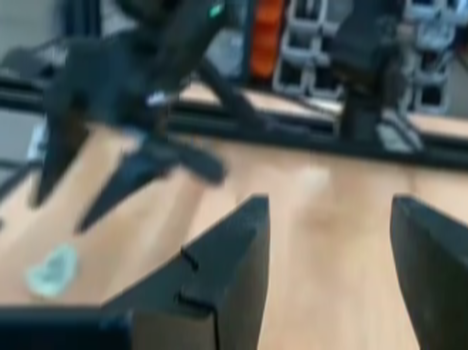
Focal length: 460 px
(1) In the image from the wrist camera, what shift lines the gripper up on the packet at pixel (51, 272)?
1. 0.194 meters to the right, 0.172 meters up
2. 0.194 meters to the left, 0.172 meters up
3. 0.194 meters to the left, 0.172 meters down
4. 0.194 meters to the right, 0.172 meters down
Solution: 3. 0.194 meters to the left, 0.172 meters down
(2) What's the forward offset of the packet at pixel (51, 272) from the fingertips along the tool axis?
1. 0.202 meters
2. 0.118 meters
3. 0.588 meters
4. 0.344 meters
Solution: 1. 0.202 meters
